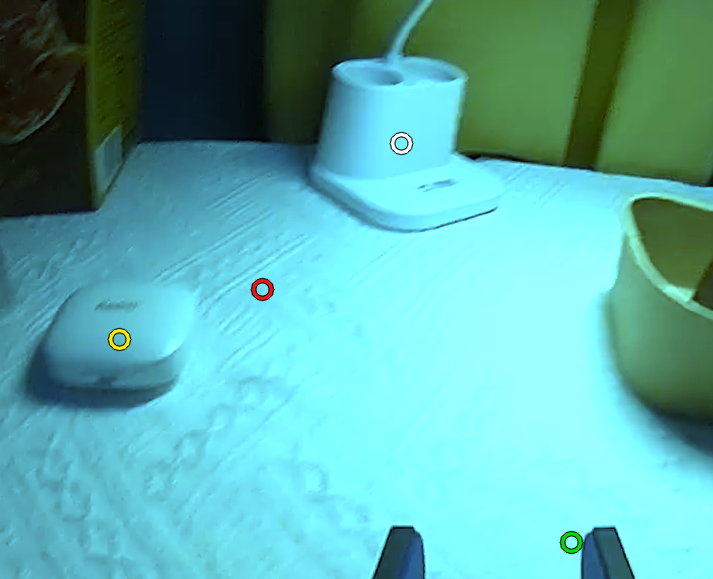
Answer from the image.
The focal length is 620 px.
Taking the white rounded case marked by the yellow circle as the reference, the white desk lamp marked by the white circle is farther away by 6 in.
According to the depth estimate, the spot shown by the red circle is 11 in from the camera.
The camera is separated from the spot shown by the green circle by 7 in.
